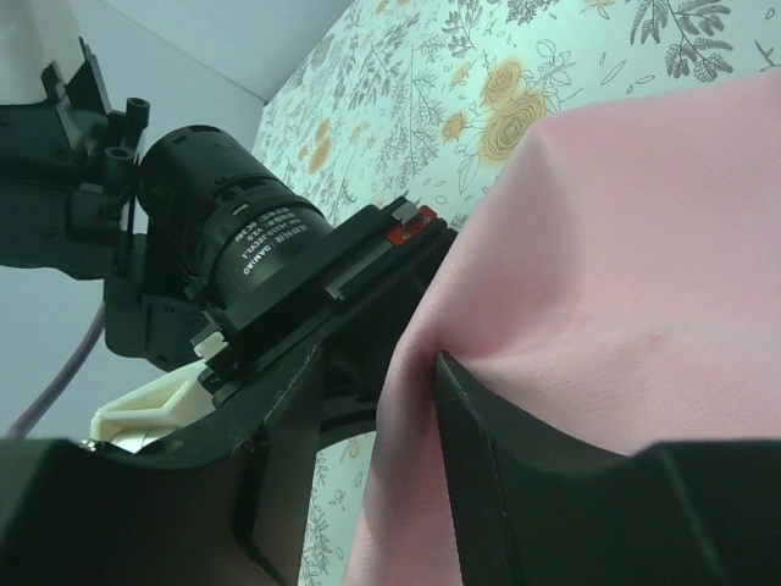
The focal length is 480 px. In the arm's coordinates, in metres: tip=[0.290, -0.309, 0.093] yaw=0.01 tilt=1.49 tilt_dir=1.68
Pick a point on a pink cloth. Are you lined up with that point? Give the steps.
Pink cloth: at (605, 292)
Where the gripper would land if it went straight down: (532, 411)
Error right in the image ≈ 0.052 m
Error up in the image ≈ 0.019 m
Image right, in the arm's axes = (cos(yaw), sin(yaw)) = (cos(0.01), sin(0.01)) = (1.000, 0.010)
Image up, in the arm's axes = (-sin(yaw), cos(yaw)) = (-0.010, 1.000)
Move = error right × image right + error up × image up = 0.052 × (1.000, 0.010) + 0.019 × (-0.010, 1.000) = (0.052, 0.020) m
Goal = tip + move = (0.290, -0.309) + (0.052, 0.020) = (0.342, -0.289) m
Length of the move = √(0.052² + 0.020²) = 0.056 m
Lined up (within 0.02 m)? 0.056 ≥ 0.02, so no
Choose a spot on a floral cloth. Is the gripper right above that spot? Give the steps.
Floral cloth: at (419, 94)
Where the gripper would land if it went straight down: (532, 411)
Error right in the image ≈ -0.049 m
Error up in the image ≈ 0.260 m
Image right, in the arm's axes = (cos(yaw), sin(yaw)) = (cos(0.01), sin(0.01)) = (1.000, 0.010)
Image up, in the arm's axes = (-sin(yaw), cos(yaw)) = (-0.010, 1.000)
Move = error right × image right + error up × image up = -0.049 × (1.000, 0.010) + 0.260 × (-0.010, 1.000) = (-0.052, 0.260) m
Goal = tip + move = (0.290, -0.309) + (-0.052, 0.260) = (0.238, -0.049) m
Length of the move = √((-0.052)² + 0.260²) = 0.265 m
Lined up (within 0.02 m)? 0.265 ≥ 0.02, so no
